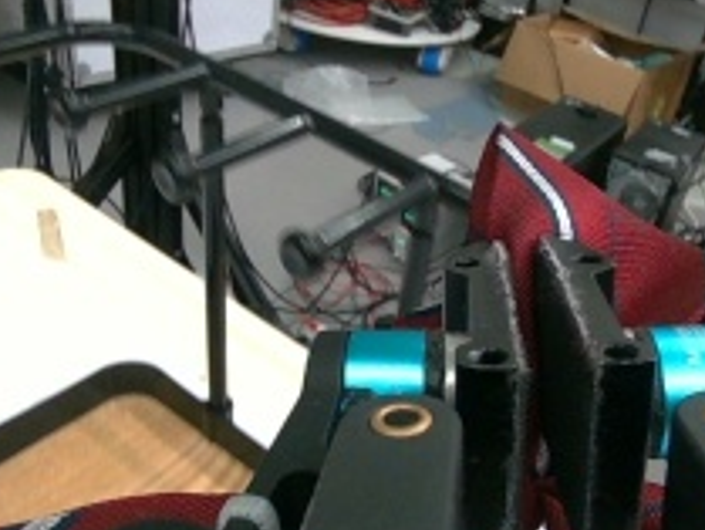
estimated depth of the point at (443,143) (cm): 230.9
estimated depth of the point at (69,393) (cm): 34.7
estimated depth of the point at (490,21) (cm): 308.0
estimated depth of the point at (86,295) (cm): 44.9
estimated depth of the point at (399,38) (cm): 274.0
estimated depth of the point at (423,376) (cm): 8.0
